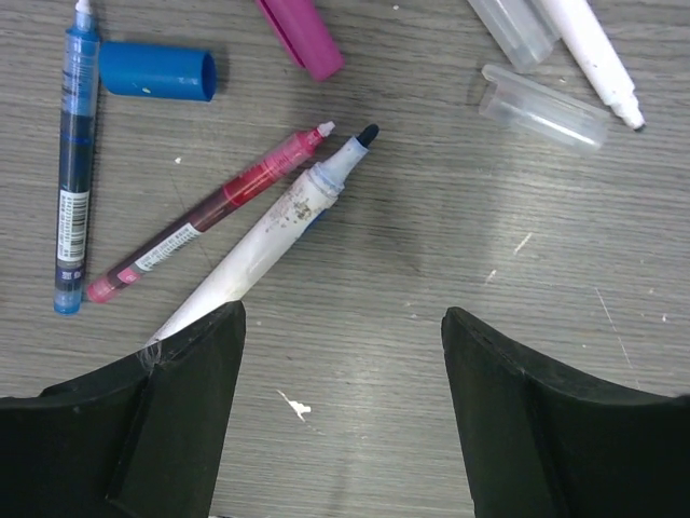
Prompt: Tell me the distance from the viewpoint to the spot at (x=80, y=336).
Response: 19.0 centimetres

Prompt: Say the depth of the spot at (x=190, y=380).
Response: 9.8 centimetres

Prompt: Guess how far the spot at (x=362, y=232) is from the lens.
Response: 16.1 centimetres

Prompt: Is the spot at (x=205, y=462) nearer than 4.4 centimetres to the camera or not?
Response: No

